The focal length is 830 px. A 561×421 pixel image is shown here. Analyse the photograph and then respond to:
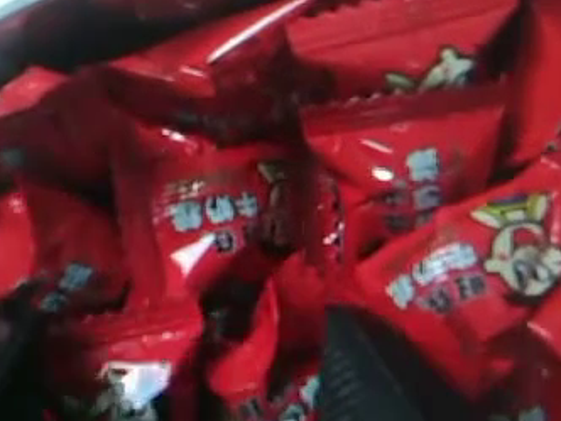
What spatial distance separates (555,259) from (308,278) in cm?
3.3

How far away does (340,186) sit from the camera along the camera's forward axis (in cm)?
12.4

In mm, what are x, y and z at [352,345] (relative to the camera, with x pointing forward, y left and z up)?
(106, -9, -17)

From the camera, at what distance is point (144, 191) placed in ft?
0.42

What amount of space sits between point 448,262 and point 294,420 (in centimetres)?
3.1

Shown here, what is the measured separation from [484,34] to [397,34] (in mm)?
11

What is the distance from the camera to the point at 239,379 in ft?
0.40

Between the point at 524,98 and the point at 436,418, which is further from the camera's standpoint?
the point at 524,98

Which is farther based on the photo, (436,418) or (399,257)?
(399,257)

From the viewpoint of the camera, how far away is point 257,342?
0.401 feet

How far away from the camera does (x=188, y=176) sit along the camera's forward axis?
0.13 m

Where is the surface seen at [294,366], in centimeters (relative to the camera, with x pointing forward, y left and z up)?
(12.4, -0.2, -2.2)

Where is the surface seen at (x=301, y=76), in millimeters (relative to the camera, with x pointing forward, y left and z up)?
(122, -3, 20)

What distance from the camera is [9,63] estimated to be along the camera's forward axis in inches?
4.75

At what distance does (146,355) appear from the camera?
0.12 metres

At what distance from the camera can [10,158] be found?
0.12m

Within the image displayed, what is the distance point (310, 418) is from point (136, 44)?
61 millimetres

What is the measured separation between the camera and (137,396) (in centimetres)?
12.1

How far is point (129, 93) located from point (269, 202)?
28 mm

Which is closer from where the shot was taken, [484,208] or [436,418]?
[436,418]
